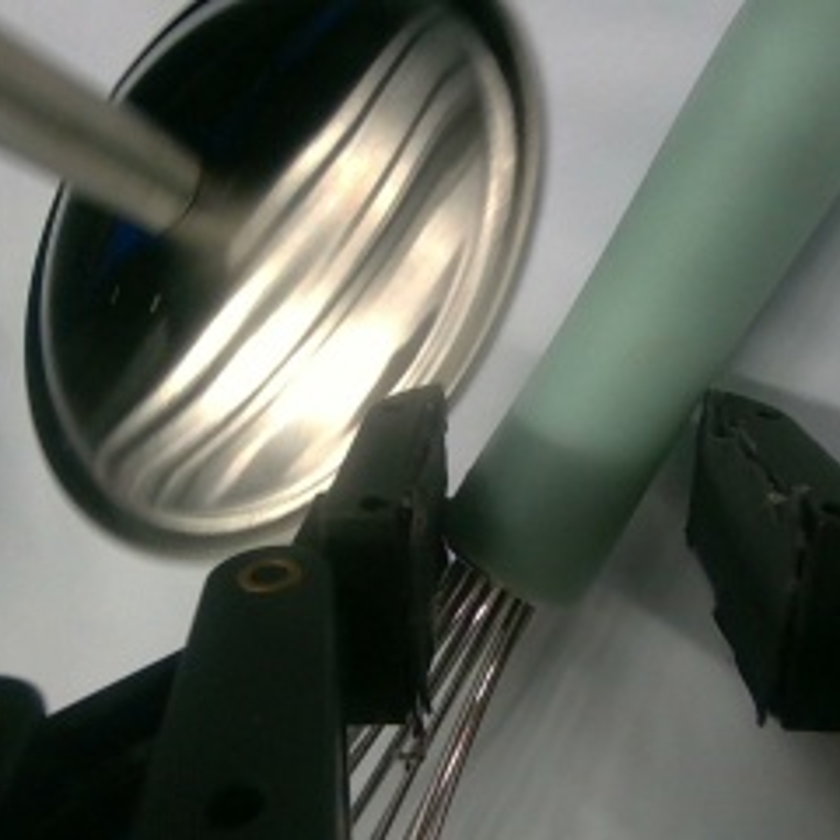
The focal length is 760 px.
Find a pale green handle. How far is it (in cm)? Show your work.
Pixel: (813, 61)
Edge pixels: (618, 231), (754, 310)
Size in the image = √((754 - 618)² + (310 - 231)²) = 157 px
Real size ≈ 1.9 cm
Depth = focal length · real size / size in the image = 760 · 1.9 / 157 = 9.2 cm
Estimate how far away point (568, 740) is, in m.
0.113
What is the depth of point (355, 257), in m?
0.147
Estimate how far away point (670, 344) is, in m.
0.088
